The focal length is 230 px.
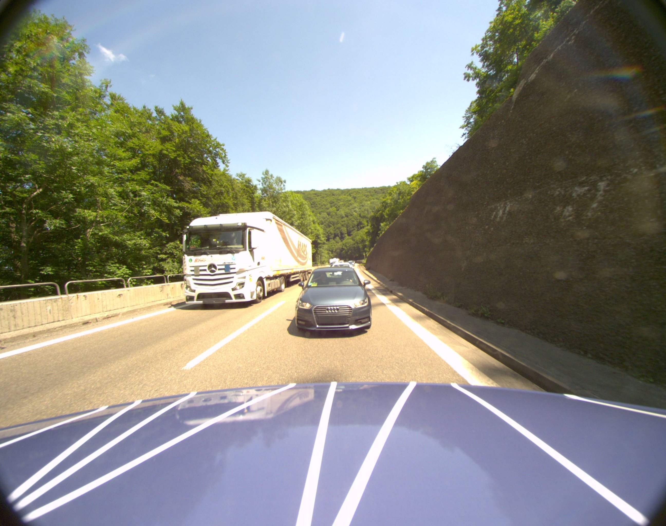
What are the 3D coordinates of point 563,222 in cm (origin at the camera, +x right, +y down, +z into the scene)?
(377, -70, 384)

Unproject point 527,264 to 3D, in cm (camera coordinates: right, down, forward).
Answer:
(362, -1, 439)

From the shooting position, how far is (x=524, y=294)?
4249 mm

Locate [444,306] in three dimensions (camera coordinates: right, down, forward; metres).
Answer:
(3.27, 1.21, 6.96)

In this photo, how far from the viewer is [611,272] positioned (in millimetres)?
2980

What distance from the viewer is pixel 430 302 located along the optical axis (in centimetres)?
779

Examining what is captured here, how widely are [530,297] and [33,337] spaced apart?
35.7 feet

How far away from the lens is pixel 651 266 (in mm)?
2612

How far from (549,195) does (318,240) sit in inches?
2415

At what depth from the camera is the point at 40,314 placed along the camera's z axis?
621cm

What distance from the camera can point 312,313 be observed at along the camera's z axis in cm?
466

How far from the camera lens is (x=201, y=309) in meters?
9.30

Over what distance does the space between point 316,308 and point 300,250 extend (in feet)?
45.1

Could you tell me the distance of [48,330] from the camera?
6.24 metres

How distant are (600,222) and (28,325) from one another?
1202 cm

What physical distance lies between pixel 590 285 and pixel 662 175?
1.44 m

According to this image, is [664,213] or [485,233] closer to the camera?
[664,213]

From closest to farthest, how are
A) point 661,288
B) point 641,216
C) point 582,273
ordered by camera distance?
point 661,288 → point 641,216 → point 582,273

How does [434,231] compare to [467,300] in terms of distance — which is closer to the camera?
[467,300]

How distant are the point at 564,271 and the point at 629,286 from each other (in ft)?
2.82

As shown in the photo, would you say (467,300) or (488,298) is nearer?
(488,298)

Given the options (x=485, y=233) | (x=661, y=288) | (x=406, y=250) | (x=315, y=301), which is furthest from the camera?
(x=406, y=250)

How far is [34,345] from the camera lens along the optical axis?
5.39m
